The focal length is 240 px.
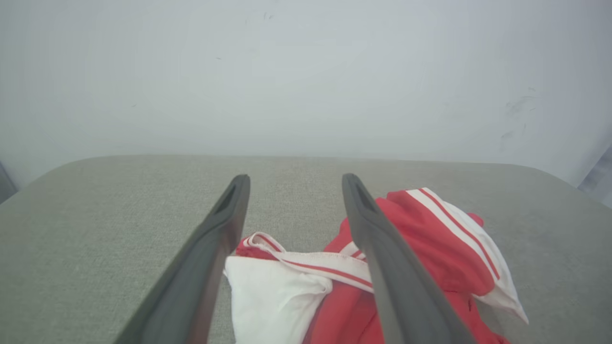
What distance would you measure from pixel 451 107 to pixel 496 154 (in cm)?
26.5

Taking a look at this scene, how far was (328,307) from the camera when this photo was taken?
19.2cm

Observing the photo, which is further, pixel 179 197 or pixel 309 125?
pixel 309 125

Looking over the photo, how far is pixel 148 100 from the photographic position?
541mm

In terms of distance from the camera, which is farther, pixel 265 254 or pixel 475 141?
pixel 475 141

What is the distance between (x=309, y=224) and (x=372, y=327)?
0.452 feet

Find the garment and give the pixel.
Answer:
(416,248)

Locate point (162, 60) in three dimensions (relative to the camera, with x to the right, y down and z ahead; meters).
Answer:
(-0.311, -0.227, 0.504)

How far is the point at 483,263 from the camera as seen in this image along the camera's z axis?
181 mm

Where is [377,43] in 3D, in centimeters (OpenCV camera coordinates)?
(17.0, -27.9, 53.6)

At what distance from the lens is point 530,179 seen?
1.601 ft

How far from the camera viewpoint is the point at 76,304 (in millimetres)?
196

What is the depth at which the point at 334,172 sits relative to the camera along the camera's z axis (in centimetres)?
42.8

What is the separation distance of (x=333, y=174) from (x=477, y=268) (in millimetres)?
263

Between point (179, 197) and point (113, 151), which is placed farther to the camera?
point (113, 151)

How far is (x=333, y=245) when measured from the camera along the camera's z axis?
0.766 ft

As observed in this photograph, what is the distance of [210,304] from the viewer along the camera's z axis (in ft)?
0.210

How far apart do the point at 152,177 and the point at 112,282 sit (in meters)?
0.190
